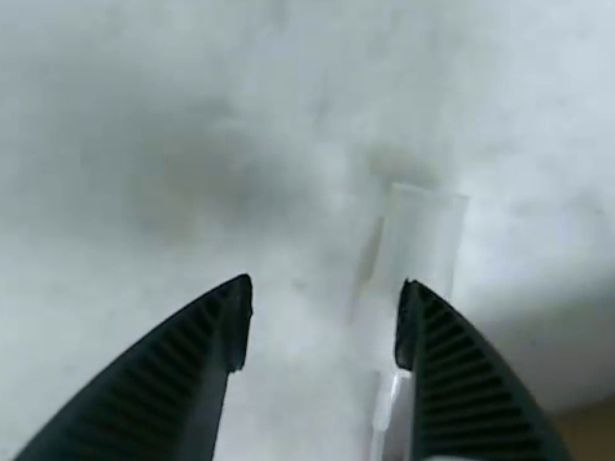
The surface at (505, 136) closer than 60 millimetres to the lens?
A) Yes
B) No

B

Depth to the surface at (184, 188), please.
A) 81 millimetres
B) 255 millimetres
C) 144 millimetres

C

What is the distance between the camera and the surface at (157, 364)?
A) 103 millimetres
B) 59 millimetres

A

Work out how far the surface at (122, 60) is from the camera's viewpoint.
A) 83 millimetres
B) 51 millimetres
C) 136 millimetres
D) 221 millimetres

C

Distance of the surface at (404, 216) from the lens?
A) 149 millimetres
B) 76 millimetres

A

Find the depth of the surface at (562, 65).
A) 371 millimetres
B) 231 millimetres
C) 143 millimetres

C

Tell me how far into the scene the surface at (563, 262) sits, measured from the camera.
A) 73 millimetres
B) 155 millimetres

B

